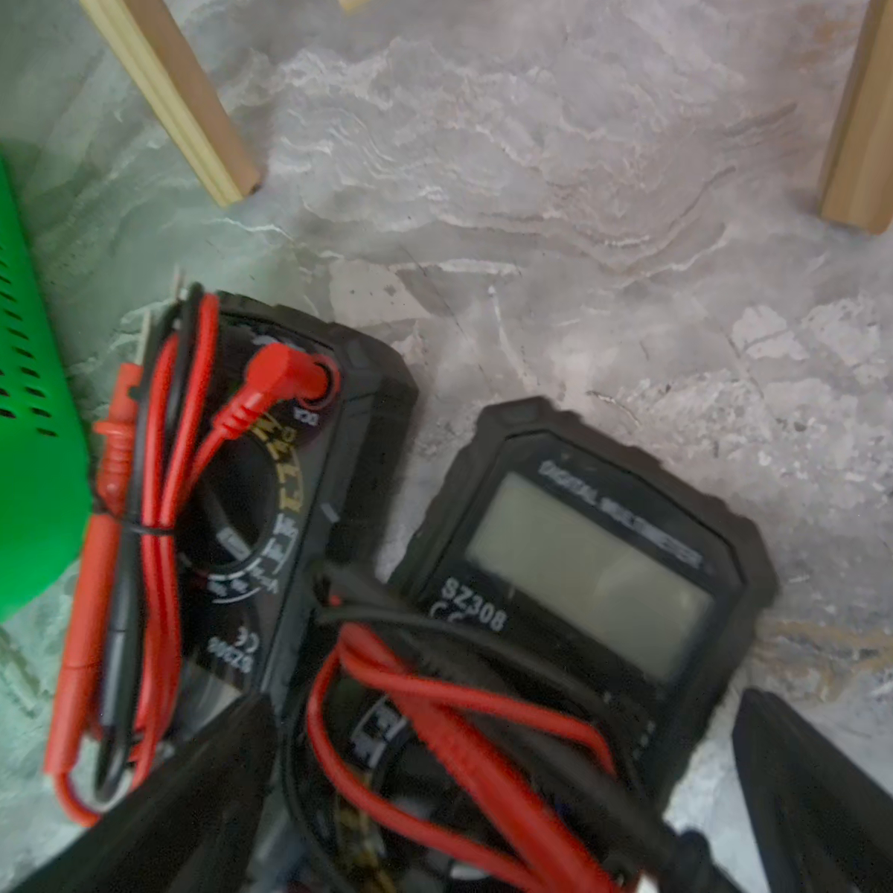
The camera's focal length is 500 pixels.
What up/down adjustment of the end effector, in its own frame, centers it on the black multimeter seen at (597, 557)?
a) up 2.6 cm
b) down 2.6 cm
a
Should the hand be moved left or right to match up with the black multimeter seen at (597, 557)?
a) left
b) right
b
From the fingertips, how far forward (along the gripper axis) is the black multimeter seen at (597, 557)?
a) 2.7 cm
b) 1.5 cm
b
